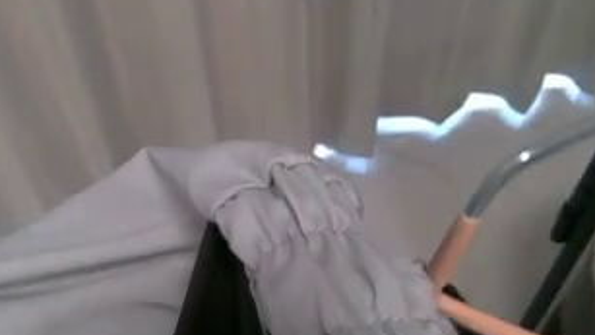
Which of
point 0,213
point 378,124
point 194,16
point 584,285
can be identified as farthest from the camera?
point 378,124

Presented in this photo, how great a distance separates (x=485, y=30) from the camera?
151.4 centimetres

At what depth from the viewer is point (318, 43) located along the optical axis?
132.9 centimetres

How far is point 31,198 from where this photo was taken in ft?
4.388

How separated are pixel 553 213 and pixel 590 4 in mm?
479

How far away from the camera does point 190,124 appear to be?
4.499 feet

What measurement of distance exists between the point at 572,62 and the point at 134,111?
1.100 meters

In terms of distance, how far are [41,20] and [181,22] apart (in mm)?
252

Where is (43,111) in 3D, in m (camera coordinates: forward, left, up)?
(1.200, 0.499, 0.112)

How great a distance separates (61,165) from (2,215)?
0.205 metres

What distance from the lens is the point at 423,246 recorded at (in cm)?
142.6

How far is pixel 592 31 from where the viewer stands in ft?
5.363

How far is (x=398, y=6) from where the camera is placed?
4.435ft

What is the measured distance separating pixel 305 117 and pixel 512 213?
1.701 feet

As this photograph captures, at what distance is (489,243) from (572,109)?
0.501 m

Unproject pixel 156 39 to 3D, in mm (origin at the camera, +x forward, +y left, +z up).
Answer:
(1191, 268, 240)

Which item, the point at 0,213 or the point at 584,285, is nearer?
the point at 584,285

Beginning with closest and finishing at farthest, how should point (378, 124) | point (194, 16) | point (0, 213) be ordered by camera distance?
point (194, 16) < point (0, 213) < point (378, 124)

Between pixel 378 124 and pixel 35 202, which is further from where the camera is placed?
pixel 378 124

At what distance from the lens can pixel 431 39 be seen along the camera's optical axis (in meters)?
1.465

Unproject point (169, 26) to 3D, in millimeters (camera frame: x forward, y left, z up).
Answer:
(1178, 239, 261)

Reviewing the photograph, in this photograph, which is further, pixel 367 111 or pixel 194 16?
pixel 367 111

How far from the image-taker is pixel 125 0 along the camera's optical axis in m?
1.111
